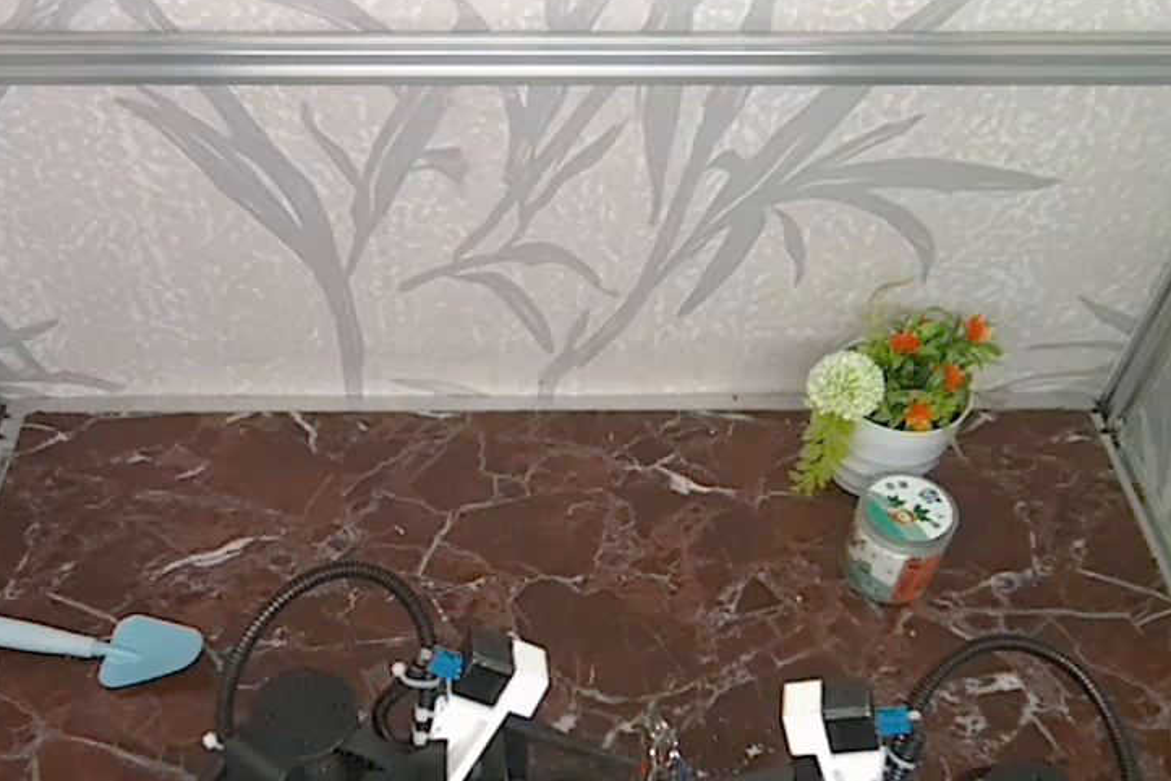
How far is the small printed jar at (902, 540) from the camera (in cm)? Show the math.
Opposite edges: (887, 606), (916, 473)
Real span ≈ 12.1 cm
Span in pixels = √((916 − 887)² + (606 − 473)²) = 136 px
Focal length ≈ 1190 px
Distance from the camera = focal length × real span ÷ span in pixels = 1190 × 12.1 ÷ 136 = 105.9 cm
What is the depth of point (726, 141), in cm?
106.0
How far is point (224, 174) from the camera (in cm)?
107.5
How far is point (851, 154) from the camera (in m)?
1.07
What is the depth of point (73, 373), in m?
1.26
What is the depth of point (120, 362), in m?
1.25
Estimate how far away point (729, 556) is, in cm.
112.1
